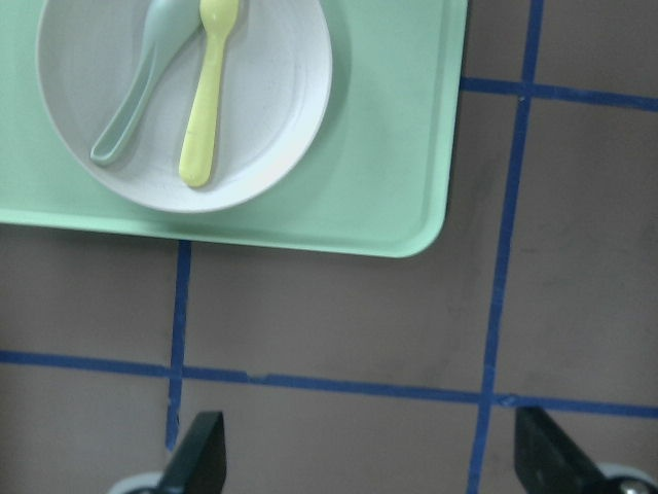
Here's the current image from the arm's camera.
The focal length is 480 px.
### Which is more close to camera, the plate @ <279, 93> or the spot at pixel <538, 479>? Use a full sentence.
Of the plate @ <279, 93> and the spot at pixel <538, 479>, the shallower in depth is the spot at pixel <538, 479>.

